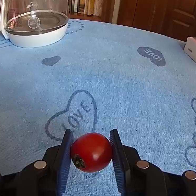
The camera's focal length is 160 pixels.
The true width of the red tomato located at (92, 152) is 1.2 in.
The distance between the lens and the red tomato located at (92, 152) is 4.2 in.
